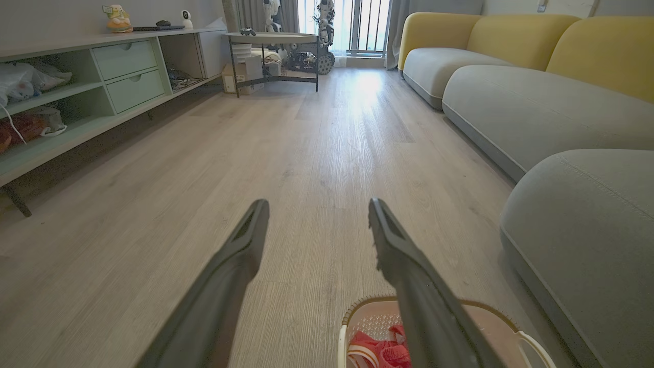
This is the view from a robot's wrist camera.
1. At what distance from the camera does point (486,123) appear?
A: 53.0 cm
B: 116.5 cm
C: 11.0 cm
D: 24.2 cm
B
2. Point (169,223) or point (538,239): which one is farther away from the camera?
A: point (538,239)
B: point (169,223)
B
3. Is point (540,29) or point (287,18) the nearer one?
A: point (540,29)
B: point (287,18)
A
